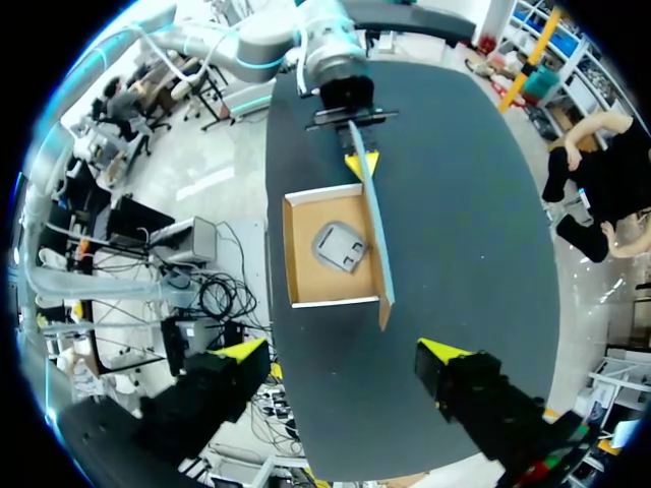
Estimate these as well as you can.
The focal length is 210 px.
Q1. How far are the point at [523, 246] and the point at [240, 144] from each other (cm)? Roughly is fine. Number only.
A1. 176

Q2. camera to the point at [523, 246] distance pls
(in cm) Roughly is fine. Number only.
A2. 36

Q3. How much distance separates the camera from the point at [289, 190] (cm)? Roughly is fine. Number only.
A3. 41

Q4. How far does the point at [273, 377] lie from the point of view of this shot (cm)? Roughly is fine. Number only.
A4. 106

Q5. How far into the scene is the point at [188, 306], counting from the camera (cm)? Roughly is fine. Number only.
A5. 101

